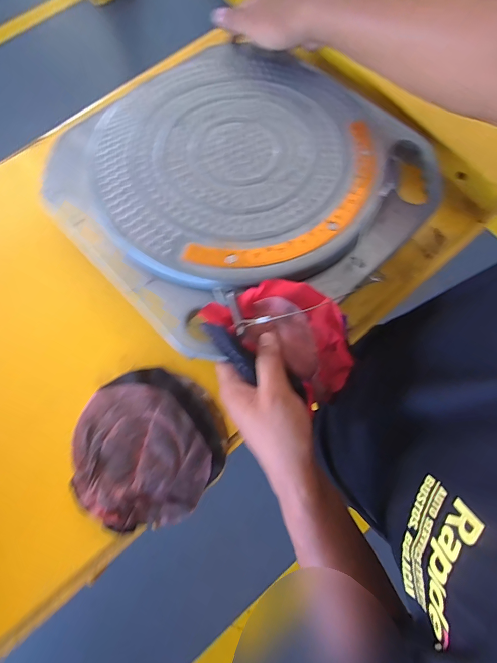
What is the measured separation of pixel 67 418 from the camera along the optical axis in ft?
2.123

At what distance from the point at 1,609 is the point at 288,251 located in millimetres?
557

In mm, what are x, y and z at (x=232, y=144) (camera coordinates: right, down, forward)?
(-18, -217, 399)

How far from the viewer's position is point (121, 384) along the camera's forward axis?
38.9 centimetres

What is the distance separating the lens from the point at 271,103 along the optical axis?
416 mm

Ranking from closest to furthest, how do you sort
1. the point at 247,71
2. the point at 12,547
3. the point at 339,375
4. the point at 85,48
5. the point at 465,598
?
the point at 465,598 < the point at 339,375 < the point at 247,71 < the point at 12,547 < the point at 85,48

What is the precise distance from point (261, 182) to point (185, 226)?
3.92 inches

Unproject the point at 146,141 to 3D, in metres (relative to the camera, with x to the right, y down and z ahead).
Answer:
(-0.118, -0.219, 0.396)

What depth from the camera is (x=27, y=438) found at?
586mm

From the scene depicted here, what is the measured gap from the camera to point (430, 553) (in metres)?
0.226

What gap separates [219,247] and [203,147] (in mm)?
139

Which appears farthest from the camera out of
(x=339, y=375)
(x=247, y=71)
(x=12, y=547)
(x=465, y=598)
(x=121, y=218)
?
(x=12, y=547)

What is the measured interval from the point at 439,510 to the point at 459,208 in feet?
1.324

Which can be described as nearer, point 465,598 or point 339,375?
point 465,598

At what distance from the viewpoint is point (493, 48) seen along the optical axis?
0.995 ft

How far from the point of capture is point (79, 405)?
0.660 m

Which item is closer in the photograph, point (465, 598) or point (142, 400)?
point (465, 598)

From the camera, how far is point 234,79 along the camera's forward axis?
1.416 feet

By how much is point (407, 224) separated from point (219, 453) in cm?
33.0

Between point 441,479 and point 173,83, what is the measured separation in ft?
1.670

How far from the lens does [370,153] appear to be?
0.389 meters

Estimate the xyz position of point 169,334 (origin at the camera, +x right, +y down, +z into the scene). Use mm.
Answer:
(-77, 3, 337)

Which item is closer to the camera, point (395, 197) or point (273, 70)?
point (395, 197)
